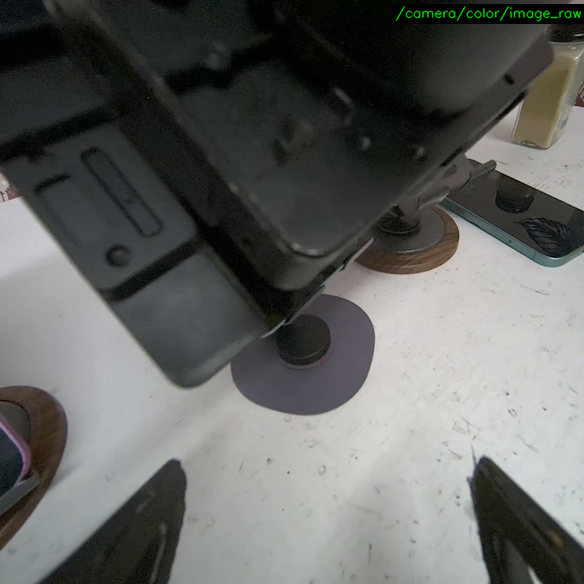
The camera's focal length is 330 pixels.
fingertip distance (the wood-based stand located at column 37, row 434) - 0.15 m
